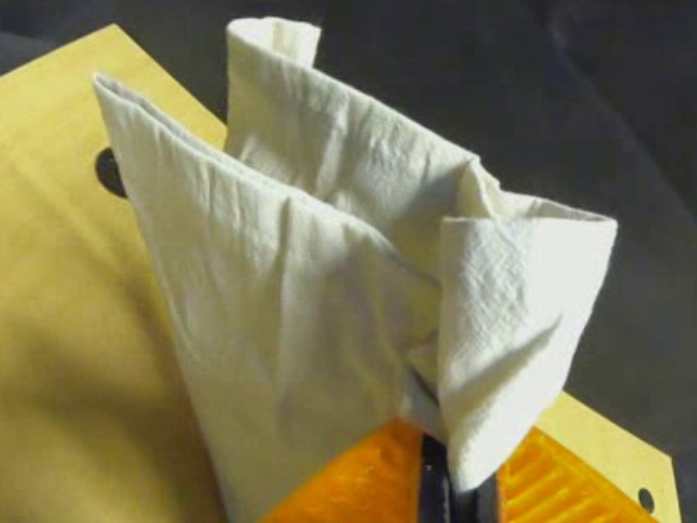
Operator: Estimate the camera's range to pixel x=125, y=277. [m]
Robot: 0.417 metres.
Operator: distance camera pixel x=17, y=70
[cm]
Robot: 41.7 centimetres.
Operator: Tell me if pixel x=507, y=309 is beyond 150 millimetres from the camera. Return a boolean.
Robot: False
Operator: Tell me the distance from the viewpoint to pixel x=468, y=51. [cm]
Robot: 39.3 centimetres.
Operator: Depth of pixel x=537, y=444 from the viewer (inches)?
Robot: 4.4 inches.
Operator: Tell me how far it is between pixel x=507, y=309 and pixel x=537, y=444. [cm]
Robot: 4.2 centimetres.
